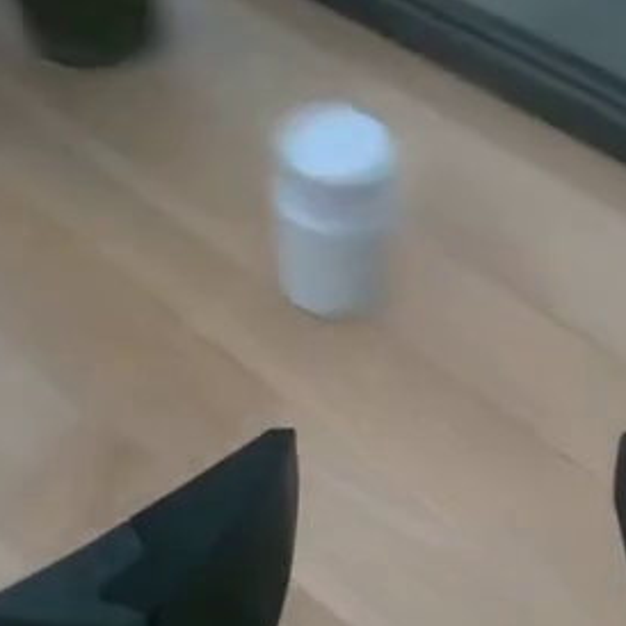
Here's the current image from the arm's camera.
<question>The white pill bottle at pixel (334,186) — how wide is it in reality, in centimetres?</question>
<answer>My estimate is 4.2 cm.</answer>
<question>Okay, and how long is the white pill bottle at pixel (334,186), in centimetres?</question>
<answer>Estimated 7.8 cm.</answer>
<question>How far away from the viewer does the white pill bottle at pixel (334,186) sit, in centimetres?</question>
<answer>About 23.3 cm from the camera.</answer>
